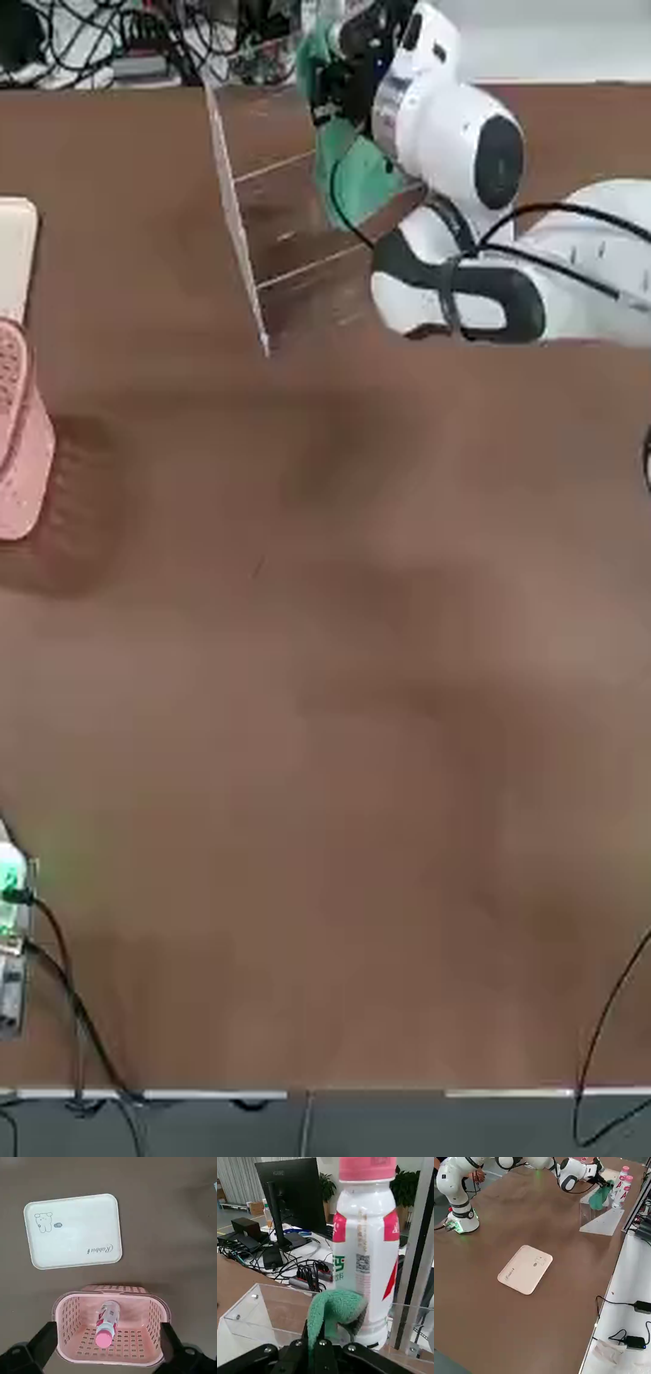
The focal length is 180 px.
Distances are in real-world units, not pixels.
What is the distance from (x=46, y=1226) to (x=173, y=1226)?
41.9 cm

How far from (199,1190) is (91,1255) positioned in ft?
1.329

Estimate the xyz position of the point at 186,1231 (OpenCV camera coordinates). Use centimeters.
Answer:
(25.3, -11.1, 55.6)

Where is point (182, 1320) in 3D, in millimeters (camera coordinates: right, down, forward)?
(258, 191, 596)

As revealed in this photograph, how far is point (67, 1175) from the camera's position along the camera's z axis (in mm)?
570

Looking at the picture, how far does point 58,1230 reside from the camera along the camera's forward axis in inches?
23.46

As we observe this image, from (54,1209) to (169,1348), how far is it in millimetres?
575

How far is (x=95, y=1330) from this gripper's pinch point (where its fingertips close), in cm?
48.2

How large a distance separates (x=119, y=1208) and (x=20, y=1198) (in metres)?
0.328

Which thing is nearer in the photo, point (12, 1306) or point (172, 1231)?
point (172, 1231)

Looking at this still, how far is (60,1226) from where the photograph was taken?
59.4 cm

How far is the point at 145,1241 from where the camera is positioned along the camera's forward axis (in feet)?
1.882

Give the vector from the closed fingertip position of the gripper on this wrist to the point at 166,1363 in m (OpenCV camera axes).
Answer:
(0.025, -0.007, -0.077)

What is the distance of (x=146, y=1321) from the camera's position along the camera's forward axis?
592mm

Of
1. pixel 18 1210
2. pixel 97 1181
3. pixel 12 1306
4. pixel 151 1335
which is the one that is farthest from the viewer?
pixel 12 1306

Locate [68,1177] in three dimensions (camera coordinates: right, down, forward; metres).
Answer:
(-0.126, -0.281, 0.570)

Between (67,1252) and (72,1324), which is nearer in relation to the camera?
(72,1324)

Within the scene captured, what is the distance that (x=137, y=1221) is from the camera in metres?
0.567

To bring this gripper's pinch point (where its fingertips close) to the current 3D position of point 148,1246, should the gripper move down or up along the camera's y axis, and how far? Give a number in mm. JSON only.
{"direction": "up", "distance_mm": 115}

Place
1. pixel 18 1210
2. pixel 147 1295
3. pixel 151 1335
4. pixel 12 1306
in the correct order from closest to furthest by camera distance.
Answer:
pixel 147 1295, pixel 151 1335, pixel 18 1210, pixel 12 1306

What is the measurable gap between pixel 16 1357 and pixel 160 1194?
1.884ft

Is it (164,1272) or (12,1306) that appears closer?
(164,1272)

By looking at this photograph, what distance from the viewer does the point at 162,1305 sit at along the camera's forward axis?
16.42 inches

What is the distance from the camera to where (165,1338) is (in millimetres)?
117

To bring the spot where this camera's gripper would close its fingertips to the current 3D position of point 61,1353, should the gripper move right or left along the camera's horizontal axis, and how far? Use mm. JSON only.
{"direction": "left", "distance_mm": 126}

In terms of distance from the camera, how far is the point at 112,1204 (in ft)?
1.854

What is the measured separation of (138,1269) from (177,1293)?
0.161 m
